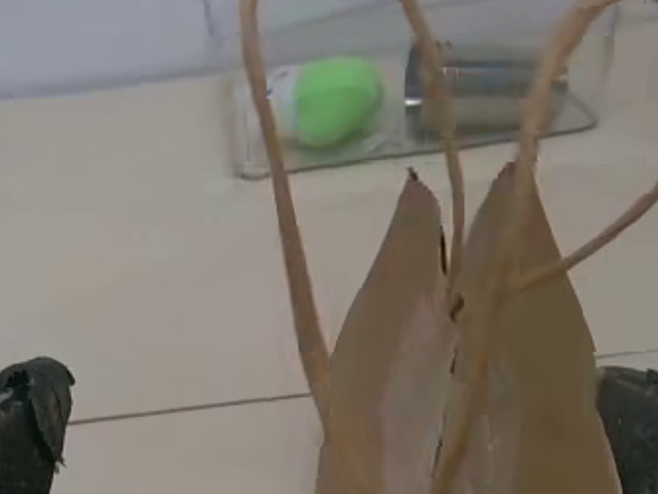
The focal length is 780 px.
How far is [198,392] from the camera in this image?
34.0 centimetres

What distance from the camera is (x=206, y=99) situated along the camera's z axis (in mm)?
611

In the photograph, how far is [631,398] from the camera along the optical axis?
0.313ft

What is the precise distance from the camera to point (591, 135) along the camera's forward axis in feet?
1.722
